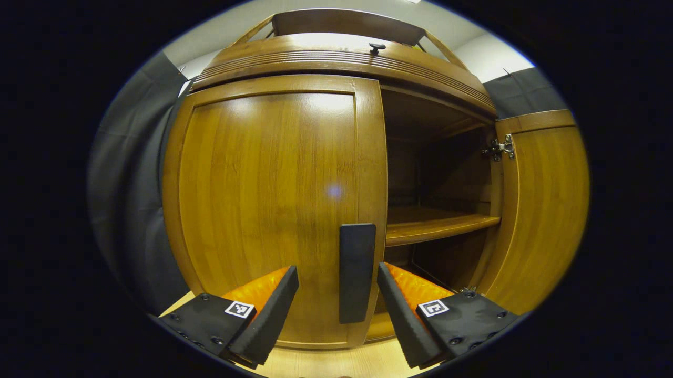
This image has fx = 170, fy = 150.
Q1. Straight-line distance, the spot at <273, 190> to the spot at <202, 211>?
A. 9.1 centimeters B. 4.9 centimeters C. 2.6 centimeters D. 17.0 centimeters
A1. A.

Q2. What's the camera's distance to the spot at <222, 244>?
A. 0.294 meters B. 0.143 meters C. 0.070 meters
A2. B.

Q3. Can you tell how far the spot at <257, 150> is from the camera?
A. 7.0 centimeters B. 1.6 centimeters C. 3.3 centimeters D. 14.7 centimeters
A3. D.

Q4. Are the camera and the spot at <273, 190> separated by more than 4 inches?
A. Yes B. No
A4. A.

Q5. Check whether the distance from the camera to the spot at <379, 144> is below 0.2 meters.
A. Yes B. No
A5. A.

